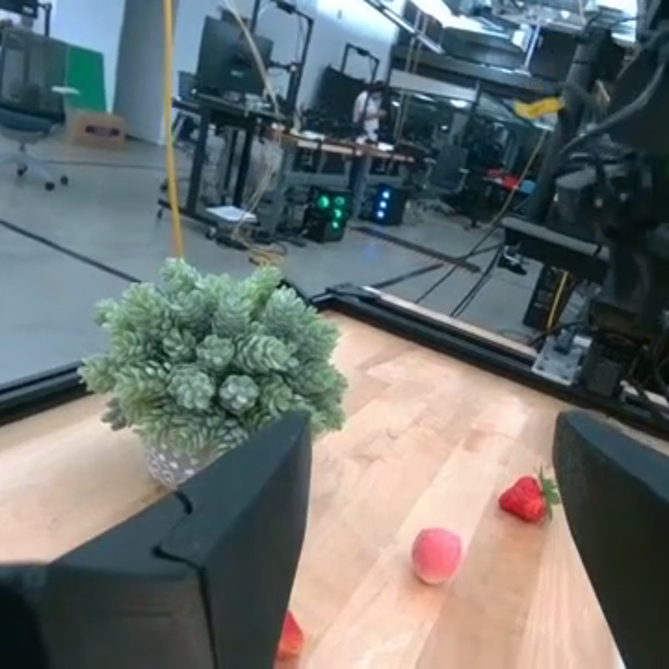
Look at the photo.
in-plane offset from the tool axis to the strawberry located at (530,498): 9.9 centimeters to the right / 21.2 centimeters down
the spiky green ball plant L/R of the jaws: left
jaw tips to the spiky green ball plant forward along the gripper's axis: 19.5 centimeters
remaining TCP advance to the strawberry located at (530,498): 28.9 centimeters
